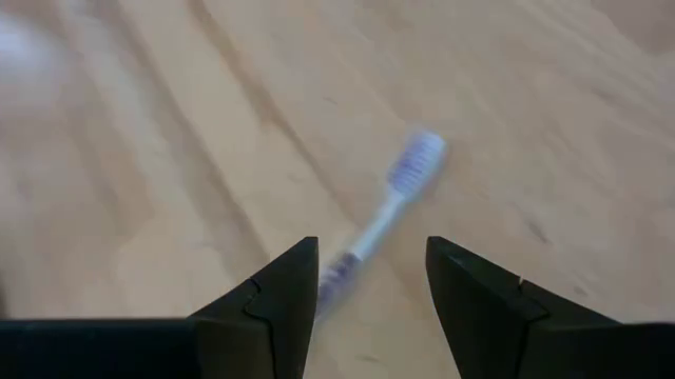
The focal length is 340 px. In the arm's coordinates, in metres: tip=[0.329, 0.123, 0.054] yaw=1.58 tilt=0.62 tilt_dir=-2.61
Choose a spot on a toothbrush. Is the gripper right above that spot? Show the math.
Toothbrush: pixel (390, 211)
Going straight down, the gripper lands at: (401, 248)
Gap right in the picture ≈ -0.005 m
Gap up in the picture ≈ 0.018 m
Picture right, in the arm's axes = (cos(yaw), sin(yaw)) = (cos(1.58), sin(1.58)) = (-0.009, 1.000)
Picture up, in the arm's axes = (-sin(yaw), cos(yaw)) = (-1.000, -0.009)
Move = gap right × picture right + gap up × picture up = -0.005 × (-0.009, 1.000) + 0.018 × (-1.000, -0.009) = (-0.018, -0.005) m
New position = tip + move = (0.329, 0.123) + (-0.018, -0.005) = (0.311, 0.118) m
Length of the move = √((-0.018)² + (-0.005)²) = 0.019 m
Lined up (within 0.02 m)? 0.019 < 0.02, so yes
